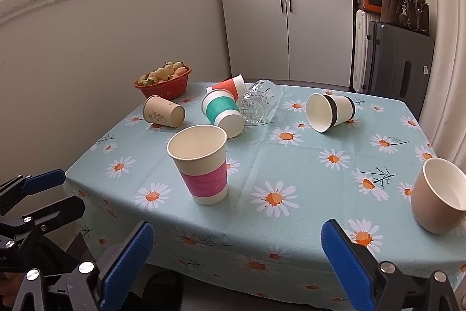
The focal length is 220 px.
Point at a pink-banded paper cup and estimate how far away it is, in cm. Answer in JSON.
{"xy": [201, 169], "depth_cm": 24.9}
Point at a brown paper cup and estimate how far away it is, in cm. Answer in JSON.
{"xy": [163, 111], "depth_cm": 45.2}
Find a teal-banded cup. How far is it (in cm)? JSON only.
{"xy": [223, 112], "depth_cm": 38.9}
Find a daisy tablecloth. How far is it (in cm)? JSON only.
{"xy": [309, 170], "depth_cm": 32.8}
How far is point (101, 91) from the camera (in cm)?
71.5
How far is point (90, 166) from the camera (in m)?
0.406
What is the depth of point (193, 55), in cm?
125.7
